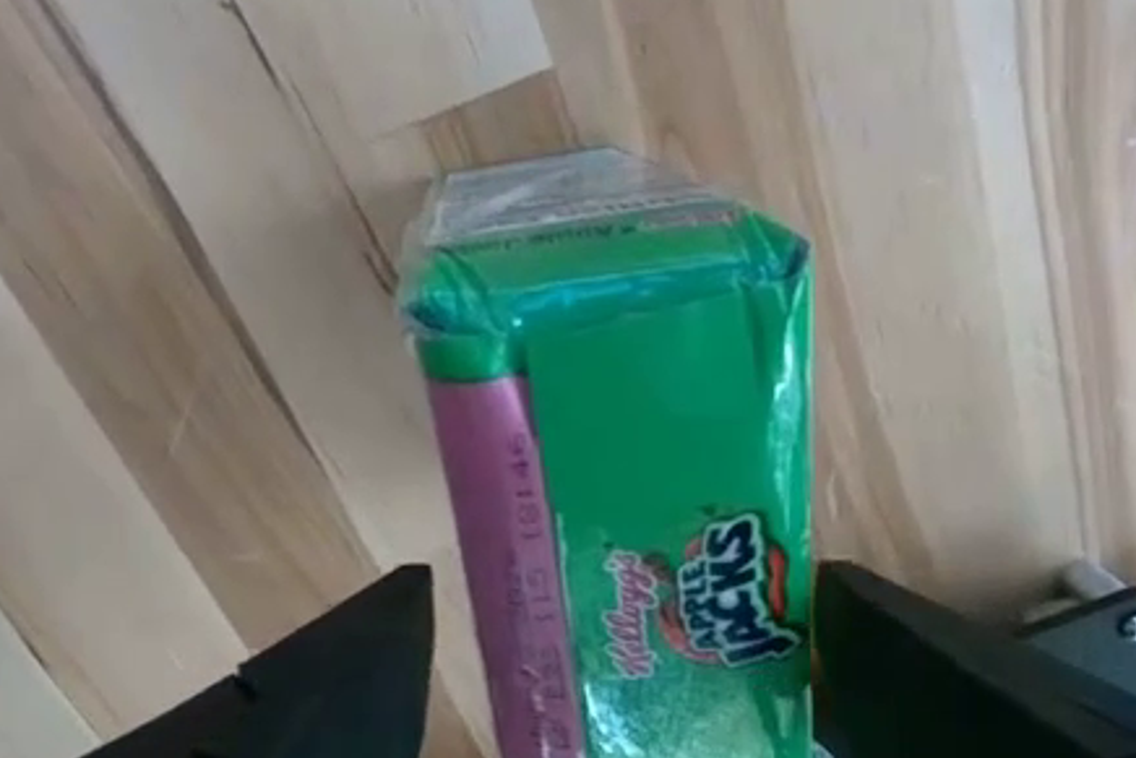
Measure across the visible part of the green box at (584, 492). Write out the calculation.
True span ≈ 3.8 cm
Edges: (454, 517), (810, 450)
Span in the image = √((810 − 454)² + (517 − 450)²) = 362 px
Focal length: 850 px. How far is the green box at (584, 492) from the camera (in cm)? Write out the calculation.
Depth = focal length × true span / span in the image = 850 × 3.8 / 362 = 8.9 cm
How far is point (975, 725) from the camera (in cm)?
7.1
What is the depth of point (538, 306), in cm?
8.2
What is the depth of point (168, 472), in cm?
21.3
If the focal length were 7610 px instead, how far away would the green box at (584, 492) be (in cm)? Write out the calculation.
Depth = focal length × true span / span in the image = 7610 × 3.8 / 362 = 79.9 cm
